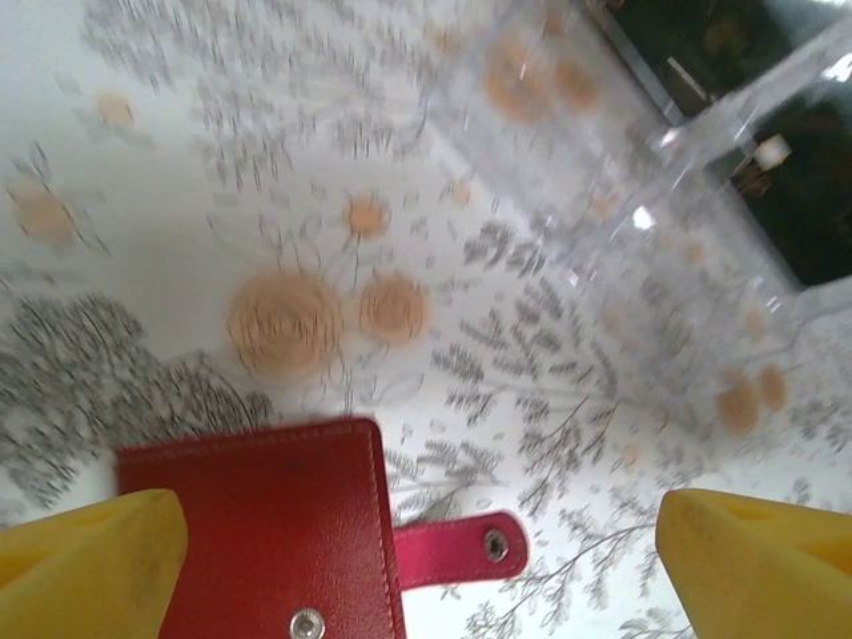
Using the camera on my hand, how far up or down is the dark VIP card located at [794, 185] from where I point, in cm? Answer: 2.6 cm up.
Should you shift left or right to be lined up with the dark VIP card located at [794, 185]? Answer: Right.
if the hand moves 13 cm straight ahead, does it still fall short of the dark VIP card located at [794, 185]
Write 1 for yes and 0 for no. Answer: 1
